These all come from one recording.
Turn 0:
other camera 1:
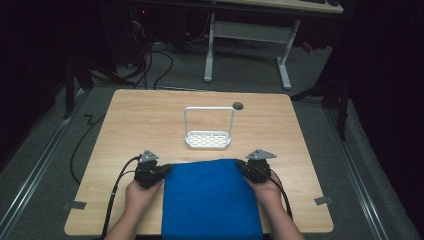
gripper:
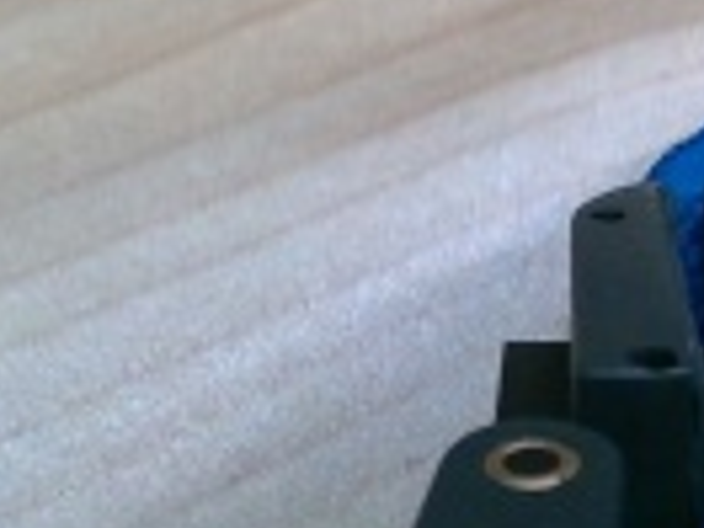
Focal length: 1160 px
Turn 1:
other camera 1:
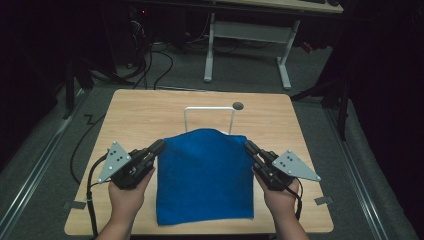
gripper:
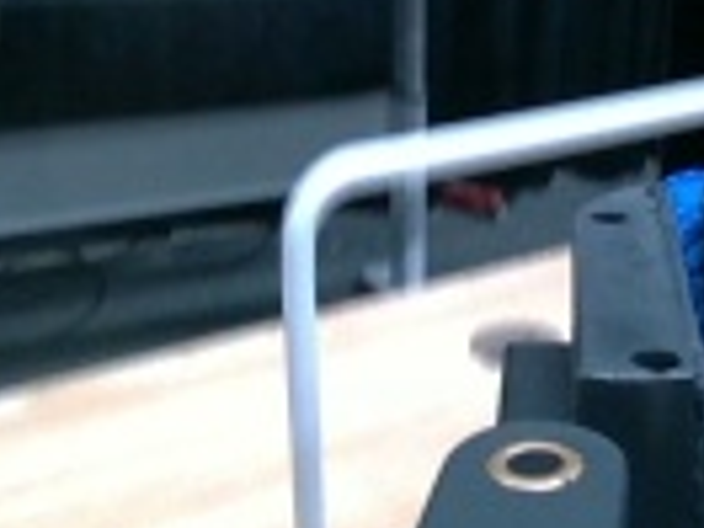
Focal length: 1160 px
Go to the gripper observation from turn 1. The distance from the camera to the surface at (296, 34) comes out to 226 cm.
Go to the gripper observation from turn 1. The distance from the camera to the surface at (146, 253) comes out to 229 cm.
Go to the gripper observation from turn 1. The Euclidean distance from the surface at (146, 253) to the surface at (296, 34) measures 50 cm.
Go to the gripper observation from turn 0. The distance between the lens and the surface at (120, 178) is 12 cm.
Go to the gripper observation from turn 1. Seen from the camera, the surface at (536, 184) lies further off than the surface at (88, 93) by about 54 cm.
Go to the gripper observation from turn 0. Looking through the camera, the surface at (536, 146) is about 13 cm away.
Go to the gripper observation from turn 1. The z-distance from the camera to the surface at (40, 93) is 210 cm.
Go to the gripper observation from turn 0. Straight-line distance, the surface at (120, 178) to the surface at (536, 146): 4 cm.
